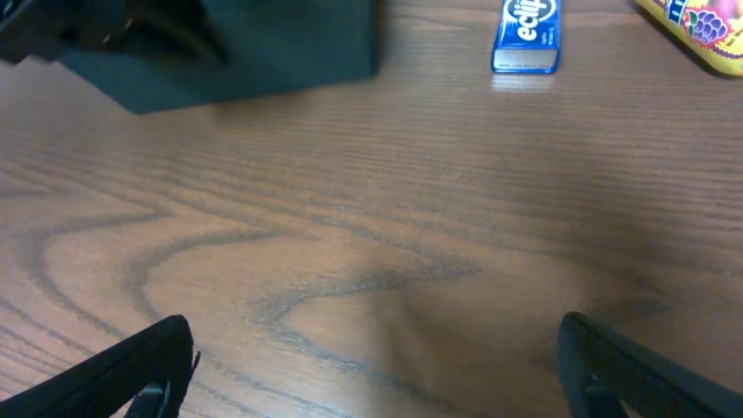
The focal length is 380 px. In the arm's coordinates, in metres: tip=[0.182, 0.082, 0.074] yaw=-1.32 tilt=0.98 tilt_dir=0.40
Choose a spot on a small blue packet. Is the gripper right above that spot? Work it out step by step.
Small blue packet: at (527, 40)
Where the gripper would land: (409, 383)
Gap right in the picture ≈ 0.083 m
Gap up in the picture ≈ 0.183 m
Picture right, in the arm's axes = (cos(yaw), sin(yaw)) = (cos(-1.32), sin(-1.32)) = (0.248, -0.969)
Picture up, in the arm's axes = (-sin(yaw), cos(yaw)) = (0.969, 0.248)
Move = gap right × picture right + gap up × picture up = 0.083 × (0.248, -0.969) + 0.183 × (0.969, 0.248) = (0.198, -0.035) m
New position = tip + move = (0.182, 0.082) + (0.198, -0.035) = (0.380, 0.047) m
Distance to move = √(0.198² + (-0.035)²) = 0.201 m
Lined up (within 0.02 m)? 0.201 ≥ 0.02, so no
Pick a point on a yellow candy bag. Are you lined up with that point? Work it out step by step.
Yellow candy bag: at (702, 21)
Where the gripper would land: (409, 383)
Gap right in the picture ≈ 0.170 m
Gap up in the picture ≈ 0.171 m
Picture right, in the arm's axes = (cos(yaw), sin(yaw)) = (cos(-1.32), sin(-1.32)) = (0.248, -0.969)
Picture up, in the arm's axes = (-sin(yaw), cos(yaw)) = (0.969, 0.248)
Move = gap right × picture right + gap up × picture up = 0.170 × (0.248, -0.969) + 0.171 × (0.969, 0.248) = (0.208, -0.122) m
New position = tip + move = (0.182, 0.082) + (0.208, -0.122) = (0.390, -0.040) m
Distance to move = √(0.208² + (-0.122)²) = 0.241 m
Lined up (within 0.02 m)? 0.241 ≥ 0.02, so no
